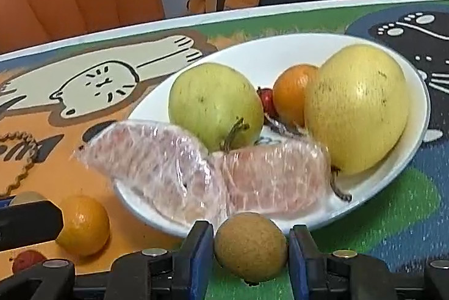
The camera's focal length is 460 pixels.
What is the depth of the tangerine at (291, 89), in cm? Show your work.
Actual size ≈ 4.0 cm
Edges: (284, 122), (298, 64)
Apparent size = sqrt((298 - 284)^2 + (122 - 64)^2) = 60 px
Distance from the camera = focal length * actual size / apparent size = 460 * 4.0 / 60 = 30.7 cm
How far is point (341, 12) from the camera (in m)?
0.477
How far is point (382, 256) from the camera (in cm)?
22.6
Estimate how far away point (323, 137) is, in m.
0.247
